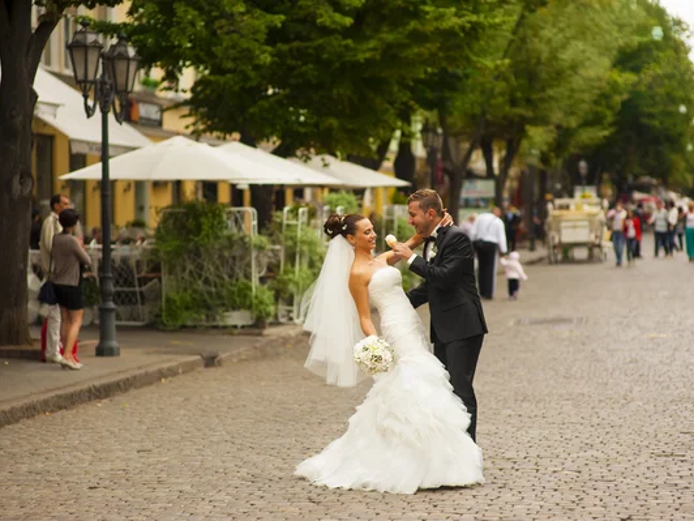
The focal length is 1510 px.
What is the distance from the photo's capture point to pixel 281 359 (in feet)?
57.7

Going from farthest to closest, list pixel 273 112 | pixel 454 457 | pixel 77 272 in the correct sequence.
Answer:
pixel 273 112
pixel 77 272
pixel 454 457

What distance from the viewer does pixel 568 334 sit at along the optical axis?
2007 cm

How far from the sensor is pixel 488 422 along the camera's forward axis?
11.6 m

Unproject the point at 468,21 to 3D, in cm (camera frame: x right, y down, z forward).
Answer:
(216, -423, 2682)

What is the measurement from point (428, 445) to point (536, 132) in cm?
4401

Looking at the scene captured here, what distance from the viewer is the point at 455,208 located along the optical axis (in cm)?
4489

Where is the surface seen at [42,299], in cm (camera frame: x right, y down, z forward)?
(-307, 40, 1523)

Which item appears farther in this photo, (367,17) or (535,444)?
(367,17)

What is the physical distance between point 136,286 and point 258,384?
21.9ft

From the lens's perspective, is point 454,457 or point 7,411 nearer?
point 454,457

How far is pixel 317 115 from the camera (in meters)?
27.2

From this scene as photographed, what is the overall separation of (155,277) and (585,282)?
1524cm

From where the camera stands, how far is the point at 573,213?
46149 millimetres

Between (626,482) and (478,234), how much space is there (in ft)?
68.1

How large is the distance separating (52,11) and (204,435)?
21.9 feet

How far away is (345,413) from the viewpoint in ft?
40.2

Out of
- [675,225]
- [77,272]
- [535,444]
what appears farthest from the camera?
[675,225]

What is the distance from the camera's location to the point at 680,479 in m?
8.73

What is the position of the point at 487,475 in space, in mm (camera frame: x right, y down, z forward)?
(829, 1272, 8948)

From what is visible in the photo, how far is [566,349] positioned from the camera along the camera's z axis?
18.0m

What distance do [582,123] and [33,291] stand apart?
1583 inches
